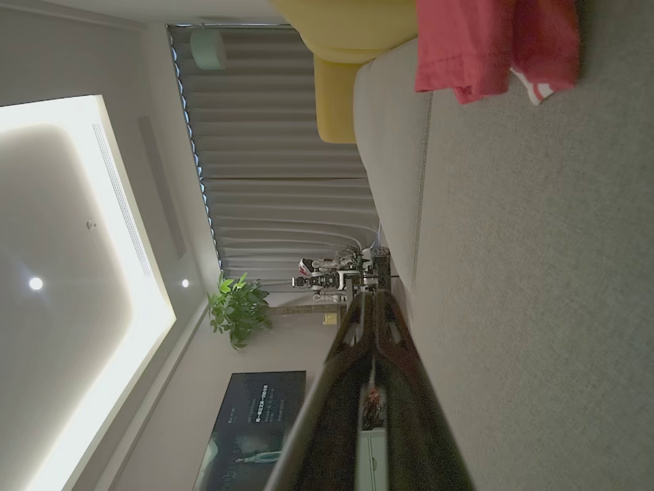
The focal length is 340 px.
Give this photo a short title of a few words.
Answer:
Sideways view of a living room
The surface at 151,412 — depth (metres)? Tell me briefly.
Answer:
About 3.09 m.
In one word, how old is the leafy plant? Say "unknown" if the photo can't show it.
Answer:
Unknown
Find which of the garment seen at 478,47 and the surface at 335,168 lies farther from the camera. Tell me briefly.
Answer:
The surface at 335,168.
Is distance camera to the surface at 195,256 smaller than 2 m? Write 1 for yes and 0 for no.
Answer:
0
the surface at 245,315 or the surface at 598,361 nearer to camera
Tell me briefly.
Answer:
The surface at 598,361 sits closer.
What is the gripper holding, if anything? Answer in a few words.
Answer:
Nothing that can be seen
